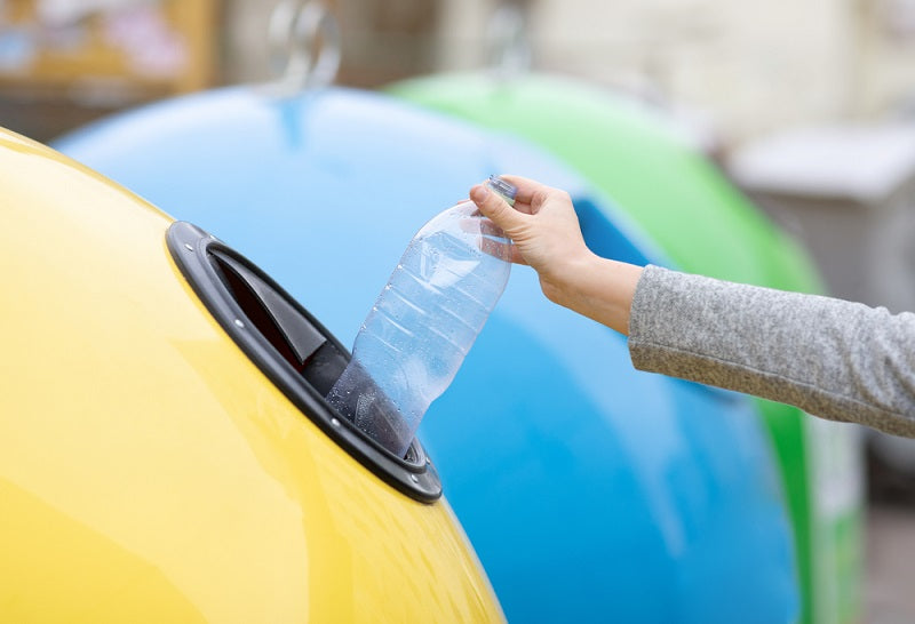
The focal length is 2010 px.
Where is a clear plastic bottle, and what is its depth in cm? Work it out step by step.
Pixel: (423, 324)
Endpoints: (366, 431), (503, 182)
Apparent size = sqrt((503 - 366)^2 + (431 - 182)^2) = 284 px
True size ≈ 25.6 cm
Distance = focal length * true size / apparent size = 2010 * 25.6 / 284 = 181.2 cm
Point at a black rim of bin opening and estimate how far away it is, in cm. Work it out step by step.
Pixel: (289, 351)
Endpoints: (173, 223), (429, 502)
Apparent size = sqrt((429 - 173)^2 + (502 - 223)^2) = 379 px
True size ≈ 32.4 cm
Distance = focal length * true size / apparent size = 2010 * 32.4 / 379 = 171.8 cm
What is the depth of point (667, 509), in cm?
227.8
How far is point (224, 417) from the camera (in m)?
1.594
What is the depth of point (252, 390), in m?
1.630
